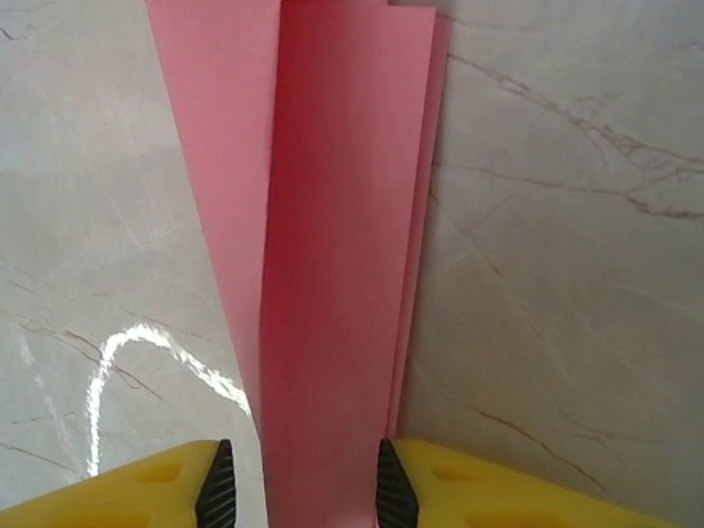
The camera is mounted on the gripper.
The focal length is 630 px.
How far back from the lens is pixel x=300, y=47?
Roughly 8.5 cm from the viewpoint.
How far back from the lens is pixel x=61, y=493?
Roughly 7.1 cm from the viewpoint.
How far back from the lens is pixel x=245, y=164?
Roughly 9.7 cm from the viewpoint.
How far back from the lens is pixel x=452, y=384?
Roughly 9.1 cm from the viewpoint.
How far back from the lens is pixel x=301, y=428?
Roughly 10.4 cm from the viewpoint.
